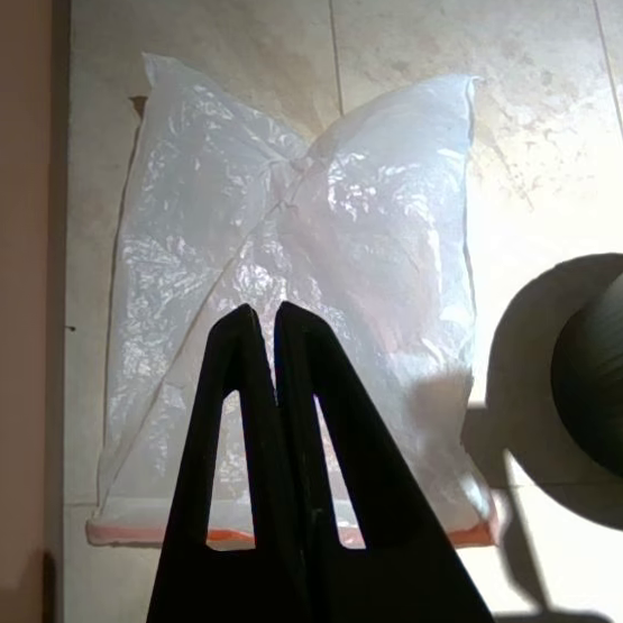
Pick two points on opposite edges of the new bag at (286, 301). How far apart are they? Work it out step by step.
Physical size ≈ 34.3 cm
Endpoints: (112, 301), (473, 301)
Size in the image = 473 − 112 = 361 px
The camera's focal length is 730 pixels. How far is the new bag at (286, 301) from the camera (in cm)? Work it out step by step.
Depth = focal length × physical size / size in the image = 730 × 34.3 / 361 = 69.4 cm
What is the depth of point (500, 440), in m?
0.736
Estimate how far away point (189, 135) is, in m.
0.742
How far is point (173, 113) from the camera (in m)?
0.745
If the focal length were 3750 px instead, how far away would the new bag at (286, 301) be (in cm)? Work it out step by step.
Depth = focal length × physical size / size in the image = 3750 × 34.3 / 361 = 356.3 cm
